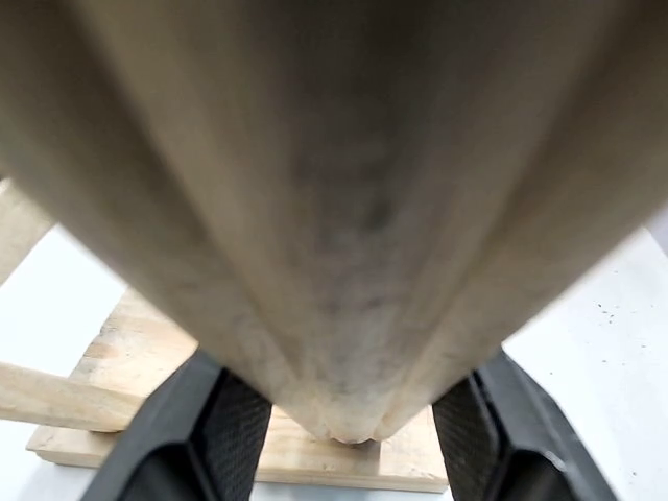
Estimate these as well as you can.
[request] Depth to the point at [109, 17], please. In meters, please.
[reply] ~0.027 meters
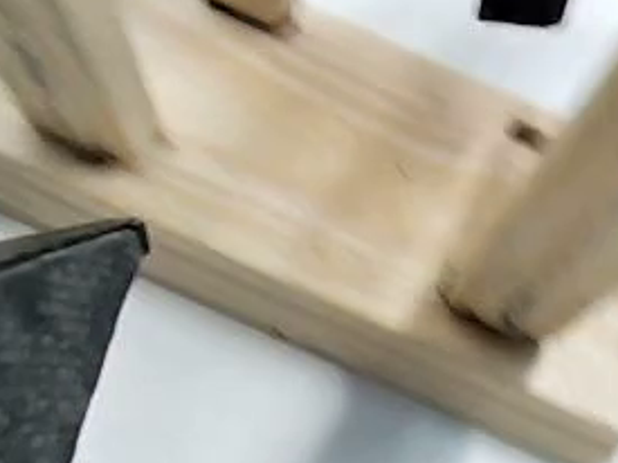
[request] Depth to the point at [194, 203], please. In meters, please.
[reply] ~0.214 meters
